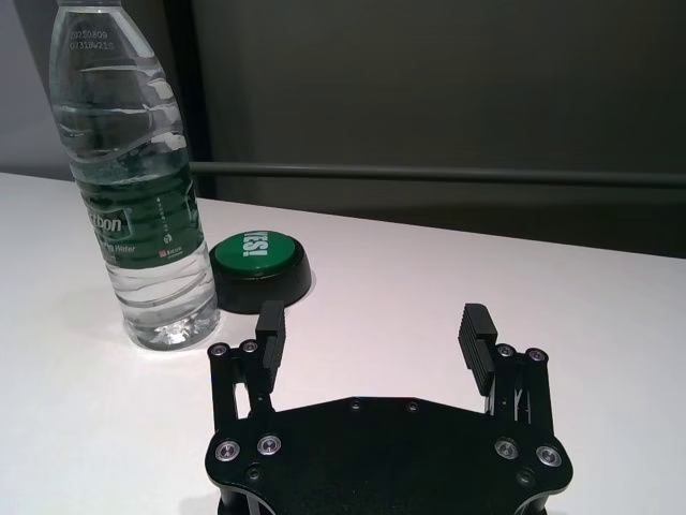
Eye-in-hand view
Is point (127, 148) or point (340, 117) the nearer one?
point (127, 148)
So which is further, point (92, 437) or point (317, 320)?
point (317, 320)
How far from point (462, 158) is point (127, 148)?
777 mm
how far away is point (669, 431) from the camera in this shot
231 mm
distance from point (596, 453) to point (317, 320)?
189 mm
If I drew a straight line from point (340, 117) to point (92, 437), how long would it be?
768 mm
